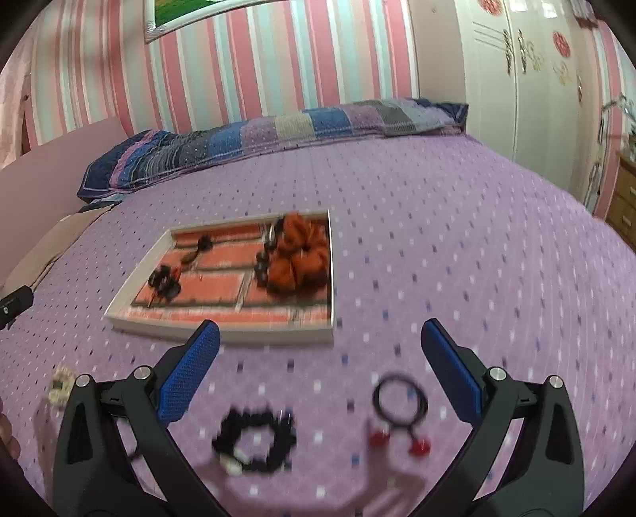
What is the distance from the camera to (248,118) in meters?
1.489

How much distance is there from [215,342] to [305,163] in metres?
0.776

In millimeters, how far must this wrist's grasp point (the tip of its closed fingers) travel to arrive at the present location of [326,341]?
123

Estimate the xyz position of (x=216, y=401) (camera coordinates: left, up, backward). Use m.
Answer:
(0.099, -0.144, -0.193)

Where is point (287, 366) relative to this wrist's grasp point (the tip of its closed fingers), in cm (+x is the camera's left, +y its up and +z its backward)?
(3.0, -7.6, -9.6)

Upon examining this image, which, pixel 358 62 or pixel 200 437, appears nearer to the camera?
pixel 200 437

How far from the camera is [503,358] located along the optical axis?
7.11 inches

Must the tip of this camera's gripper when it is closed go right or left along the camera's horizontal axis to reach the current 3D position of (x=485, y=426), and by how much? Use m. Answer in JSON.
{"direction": "right", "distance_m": 0.042}

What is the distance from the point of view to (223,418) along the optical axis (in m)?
0.178

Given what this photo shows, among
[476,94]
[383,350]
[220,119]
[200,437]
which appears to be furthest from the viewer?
[220,119]

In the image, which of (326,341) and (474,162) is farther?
(474,162)

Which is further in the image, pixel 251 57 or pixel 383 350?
pixel 251 57

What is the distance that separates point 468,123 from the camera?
0.993m

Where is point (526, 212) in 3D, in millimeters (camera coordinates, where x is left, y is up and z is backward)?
(-465, 90, -392)

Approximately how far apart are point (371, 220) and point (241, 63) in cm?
159.2

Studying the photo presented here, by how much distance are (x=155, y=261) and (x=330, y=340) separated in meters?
0.368

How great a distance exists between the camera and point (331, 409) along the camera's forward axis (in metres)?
0.183

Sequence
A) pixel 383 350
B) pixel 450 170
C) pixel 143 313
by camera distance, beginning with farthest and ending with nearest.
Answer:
pixel 450 170
pixel 143 313
pixel 383 350

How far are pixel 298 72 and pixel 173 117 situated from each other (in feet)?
3.168

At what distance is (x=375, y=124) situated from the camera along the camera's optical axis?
101.0 centimetres

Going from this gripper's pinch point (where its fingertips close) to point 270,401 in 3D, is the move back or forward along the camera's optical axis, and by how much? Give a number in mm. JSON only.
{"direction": "forward", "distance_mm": 65}

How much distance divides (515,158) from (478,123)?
0.399m

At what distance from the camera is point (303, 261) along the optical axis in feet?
0.933

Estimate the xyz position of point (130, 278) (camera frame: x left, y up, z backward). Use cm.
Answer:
(31.5, -4.2, -32.7)

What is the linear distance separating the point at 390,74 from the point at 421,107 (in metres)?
0.460

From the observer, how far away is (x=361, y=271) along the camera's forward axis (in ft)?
1.095

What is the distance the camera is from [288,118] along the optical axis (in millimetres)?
1025
